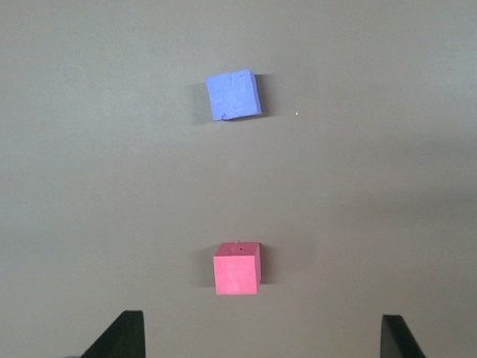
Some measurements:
From the camera's perspective, should a hand pushing the red-pink cube at <236, 259> sideways away from the gripper start on its right or left side?
a) left
b) right
b
If someone crossed the purple-blue cube at <234, 90> over to the gripper's opposite side, would it move right or left as seen by the camera?
a) right
b) left
a
Sliding a ruler held flat across the picture from its bottom edge upward, which of the purple-blue cube at <234, 90> or the red-pink cube at <236, 259> does the ruler reach first?
a) the purple-blue cube
b) the red-pink cube
b
